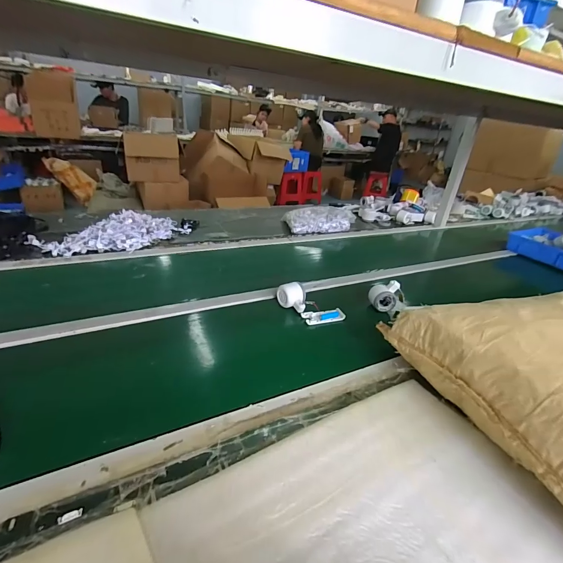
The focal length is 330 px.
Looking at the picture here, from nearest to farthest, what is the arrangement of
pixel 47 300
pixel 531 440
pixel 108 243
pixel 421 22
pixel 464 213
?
1. pixel 421 22
2. pixel 531 440
3. pixel 47 300
4. pixel 108 243
5. pixel 464 213

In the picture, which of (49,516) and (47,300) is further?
(47,300)

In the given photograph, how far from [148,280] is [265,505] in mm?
664

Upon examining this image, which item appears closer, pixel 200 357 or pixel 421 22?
pixel 421 22

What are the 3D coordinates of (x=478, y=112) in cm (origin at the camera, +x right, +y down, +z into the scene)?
(82.8, -70.9, 137.2)

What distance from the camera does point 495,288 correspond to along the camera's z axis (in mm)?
1595

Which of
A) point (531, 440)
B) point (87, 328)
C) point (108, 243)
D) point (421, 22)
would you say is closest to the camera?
point (421, 22)

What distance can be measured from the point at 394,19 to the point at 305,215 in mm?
993

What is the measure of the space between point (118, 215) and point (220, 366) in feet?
2.02

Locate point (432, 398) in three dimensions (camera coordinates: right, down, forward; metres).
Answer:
(0.274, 0.212, 0.592)

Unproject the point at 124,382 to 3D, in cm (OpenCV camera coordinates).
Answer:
(-35.3, 22.8, 73.8)

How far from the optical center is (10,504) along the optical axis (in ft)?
1.23

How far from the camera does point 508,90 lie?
1.24 metres

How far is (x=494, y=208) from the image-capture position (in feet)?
6.24

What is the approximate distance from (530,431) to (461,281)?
4.812 ft

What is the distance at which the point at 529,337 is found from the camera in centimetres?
47.6

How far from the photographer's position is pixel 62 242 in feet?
3.14

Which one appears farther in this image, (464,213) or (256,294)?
(464,213)

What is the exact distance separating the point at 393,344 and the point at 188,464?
40.5 centimetres

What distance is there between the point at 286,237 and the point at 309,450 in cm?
89.3

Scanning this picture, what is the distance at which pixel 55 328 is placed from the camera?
0.64m

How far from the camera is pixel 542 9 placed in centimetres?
81.3

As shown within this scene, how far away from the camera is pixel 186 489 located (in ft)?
1.35
